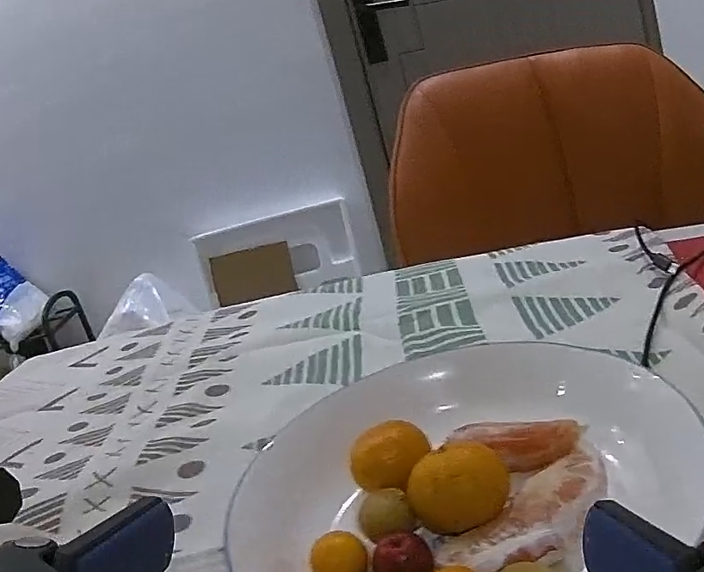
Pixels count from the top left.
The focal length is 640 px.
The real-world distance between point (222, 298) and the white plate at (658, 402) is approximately 170 cm.
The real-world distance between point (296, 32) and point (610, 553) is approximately 173 cm.
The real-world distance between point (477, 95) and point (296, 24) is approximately 102 cm.
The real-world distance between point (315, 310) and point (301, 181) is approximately 130 cm.
